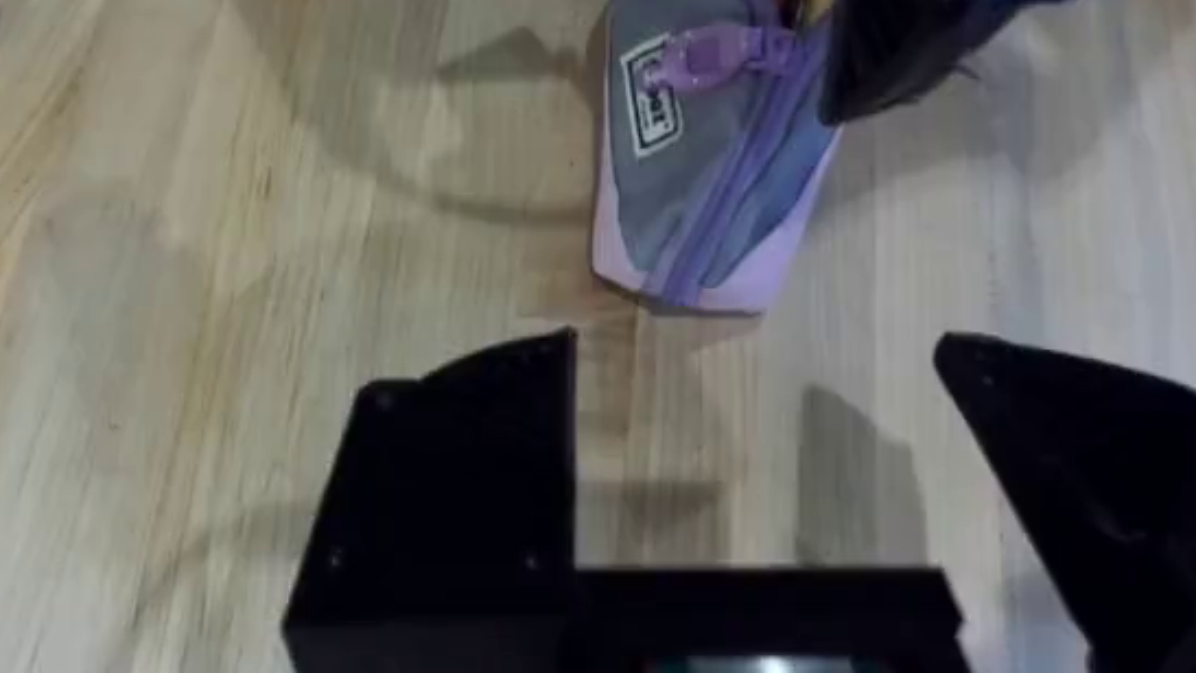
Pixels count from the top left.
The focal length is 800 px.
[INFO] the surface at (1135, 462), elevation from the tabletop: 0.166 m
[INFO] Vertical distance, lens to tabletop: 0.289 m
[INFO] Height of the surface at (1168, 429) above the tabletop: 0.163 m
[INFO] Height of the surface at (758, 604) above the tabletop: 0.201 m
